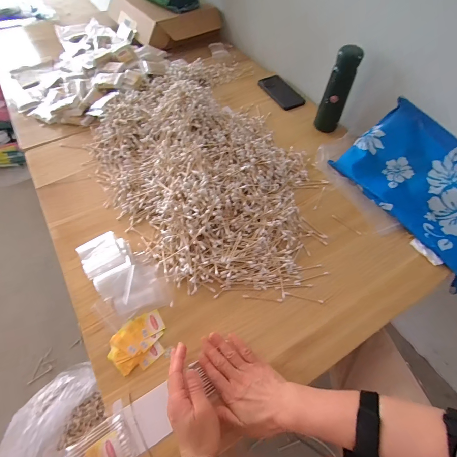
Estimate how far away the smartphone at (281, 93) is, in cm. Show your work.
Edges: (266, 77), (297, 107)
Physical size across the line of sight ≈ 12.4 cm
Apparent size = √((297 − 266)² + (107 − 77)²) = 43 px
Focal length ≈ 270 px
Depth = focal length × physical size / apparent size = 270 × 12.4 / 43 = 77.9 cm
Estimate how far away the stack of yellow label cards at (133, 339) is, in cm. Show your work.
Edges: (114, 365), (163, 321)
Physical size across the line of sight ≈ 10.6 cm
Apparent size = √((163 − 114)² + (365 − 321)²) = 66 px
Depth = focal length × physical size / apparent size = 270 × 10.6 / 66 = 43.4 cm
